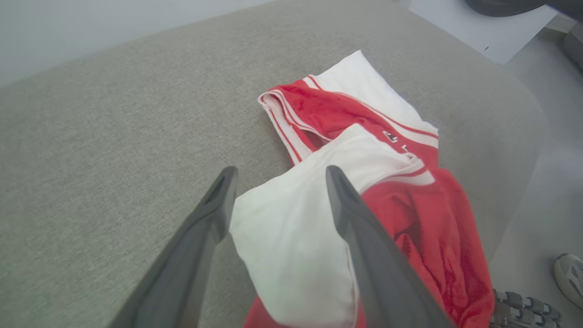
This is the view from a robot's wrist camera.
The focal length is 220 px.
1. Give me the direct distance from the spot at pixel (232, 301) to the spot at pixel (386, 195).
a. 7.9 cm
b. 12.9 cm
b.
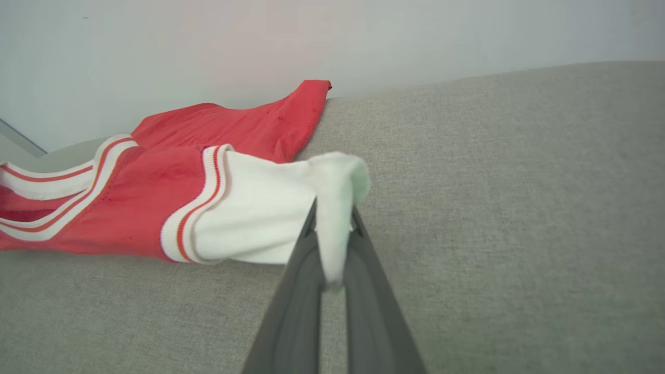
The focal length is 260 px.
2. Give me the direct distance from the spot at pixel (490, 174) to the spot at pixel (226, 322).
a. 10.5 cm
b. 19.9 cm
b.
